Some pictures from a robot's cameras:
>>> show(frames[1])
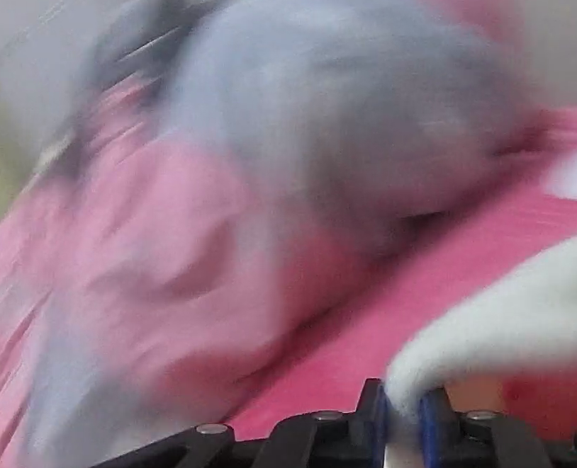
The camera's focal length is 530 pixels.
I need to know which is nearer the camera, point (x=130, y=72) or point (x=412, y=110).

point (x=412, y=110)

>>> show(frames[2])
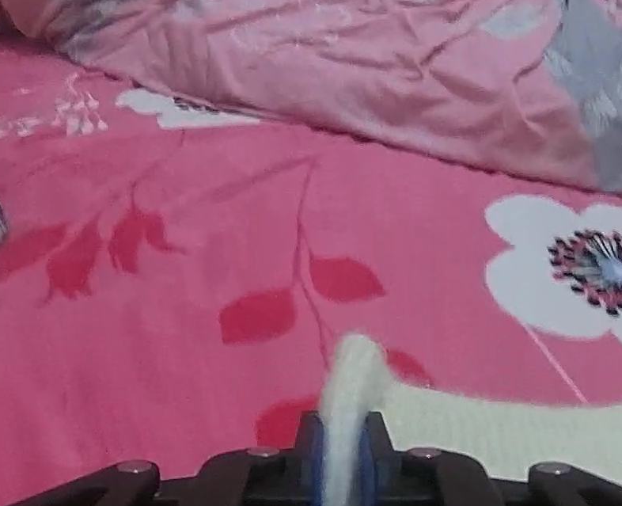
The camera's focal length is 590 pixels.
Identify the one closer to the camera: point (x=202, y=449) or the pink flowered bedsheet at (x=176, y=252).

point (x=202, y=449)

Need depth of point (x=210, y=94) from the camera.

~61.1 centimetres

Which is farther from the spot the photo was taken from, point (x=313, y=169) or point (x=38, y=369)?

point (x=313, y=169)

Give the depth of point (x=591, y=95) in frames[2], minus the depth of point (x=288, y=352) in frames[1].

14.2 centimetres

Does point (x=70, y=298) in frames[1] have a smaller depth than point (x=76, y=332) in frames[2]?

no

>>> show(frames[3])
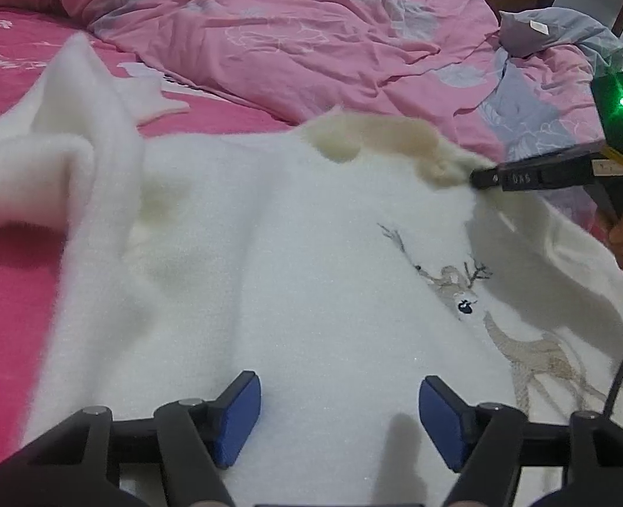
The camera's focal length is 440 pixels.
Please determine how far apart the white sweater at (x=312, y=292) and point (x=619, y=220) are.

~24.4 centimetres

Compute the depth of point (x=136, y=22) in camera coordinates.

~54.7 centimetres

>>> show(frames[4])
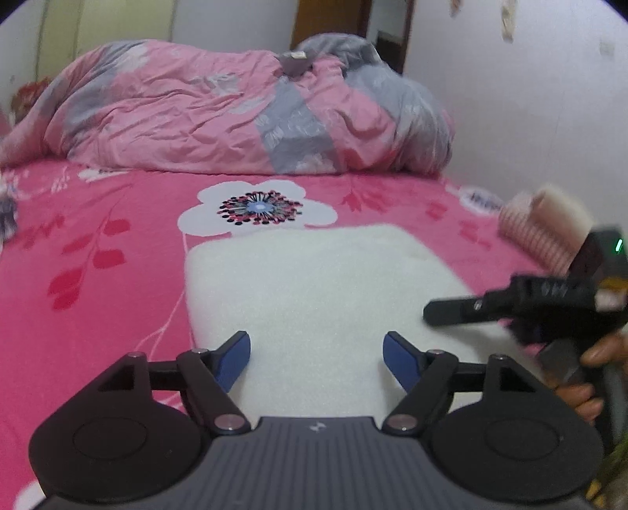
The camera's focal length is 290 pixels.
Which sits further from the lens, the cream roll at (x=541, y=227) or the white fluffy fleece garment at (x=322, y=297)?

the cream roll

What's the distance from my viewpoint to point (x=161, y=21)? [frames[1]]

~62.5 centimetres

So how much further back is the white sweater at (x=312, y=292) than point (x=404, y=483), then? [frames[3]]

~7.7 centimetres

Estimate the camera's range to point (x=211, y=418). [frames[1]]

~38.8 centimetres

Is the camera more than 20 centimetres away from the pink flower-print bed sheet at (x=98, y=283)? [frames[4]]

yes

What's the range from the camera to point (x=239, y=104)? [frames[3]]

~49.0 centimetres

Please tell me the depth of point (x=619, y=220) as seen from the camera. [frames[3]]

~27.2 centimetres

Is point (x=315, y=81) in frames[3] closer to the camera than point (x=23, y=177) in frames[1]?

yes

